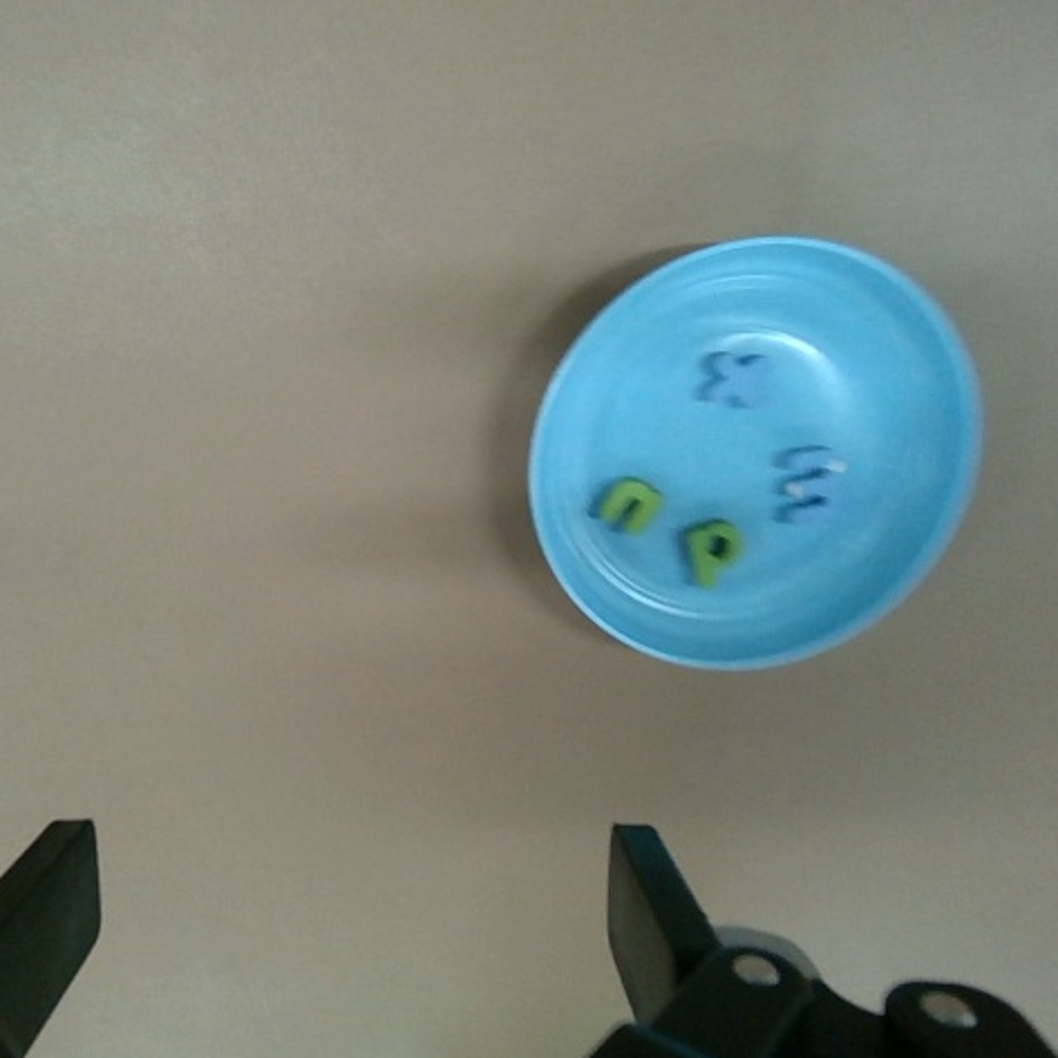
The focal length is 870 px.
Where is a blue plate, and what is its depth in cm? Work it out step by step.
Position in the image: (754, 452)
Endpoints: (590, 617), (917, 289)
Size in the image = √((917 - 590)² + (617 - 289)²) = 463 px
Physical size ≈ 19.9 cm
Distance from the camera = focal length × physical size / size in the image = 870 × 19.9 / 463 = 37.4 cm
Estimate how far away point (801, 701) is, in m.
0.46
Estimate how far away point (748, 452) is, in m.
0.41
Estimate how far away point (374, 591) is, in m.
0.44
